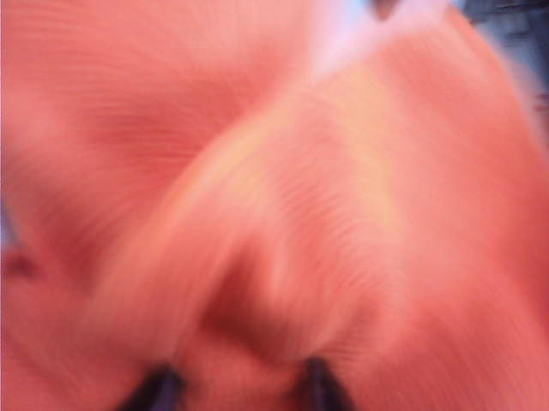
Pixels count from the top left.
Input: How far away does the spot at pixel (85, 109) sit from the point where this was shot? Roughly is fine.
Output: 101 millimetres
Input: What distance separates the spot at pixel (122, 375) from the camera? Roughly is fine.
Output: 91 millimetres
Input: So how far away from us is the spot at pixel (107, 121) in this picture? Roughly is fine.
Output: 103 millimetres
